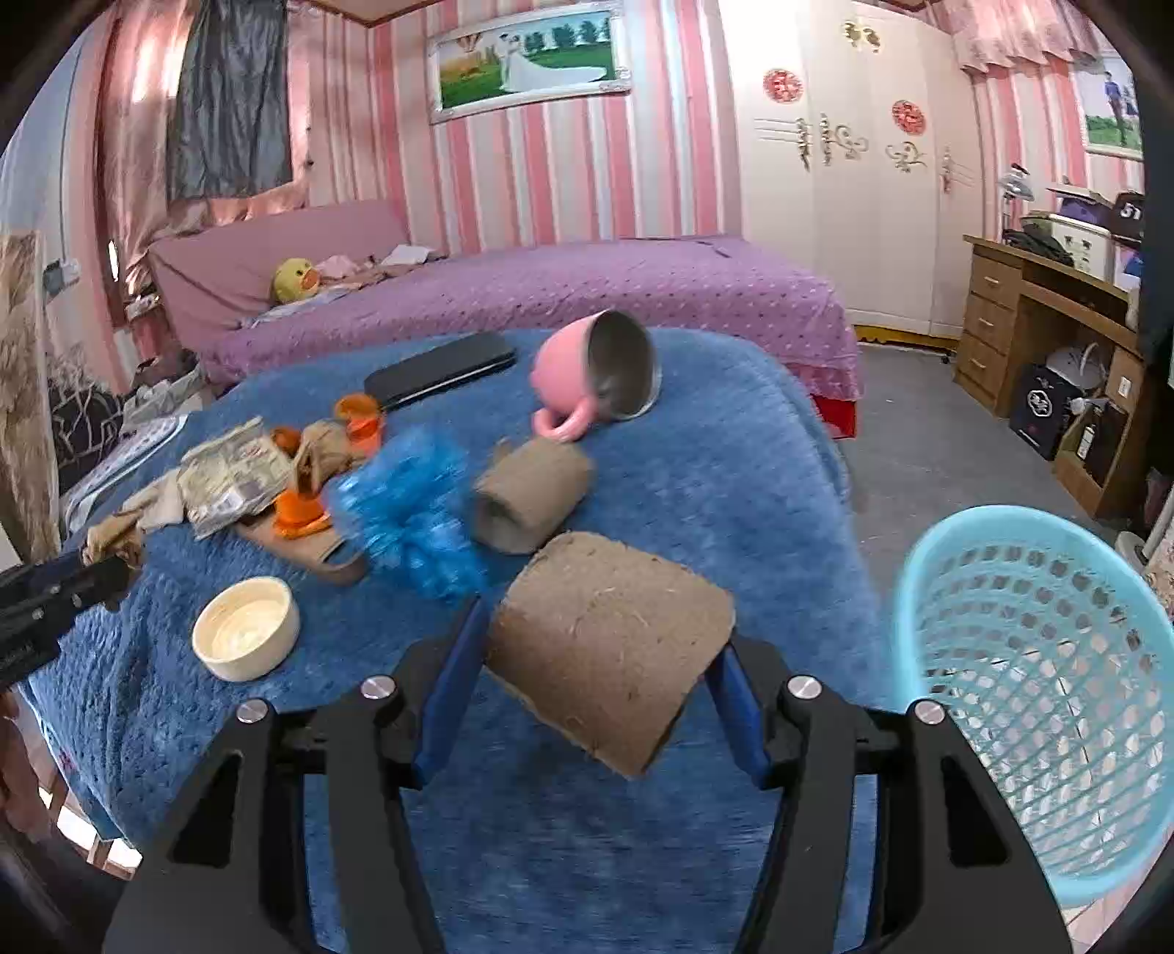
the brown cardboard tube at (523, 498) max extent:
6.6 cm.
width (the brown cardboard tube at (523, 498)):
4.5 cm.
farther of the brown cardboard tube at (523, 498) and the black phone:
The black phone.
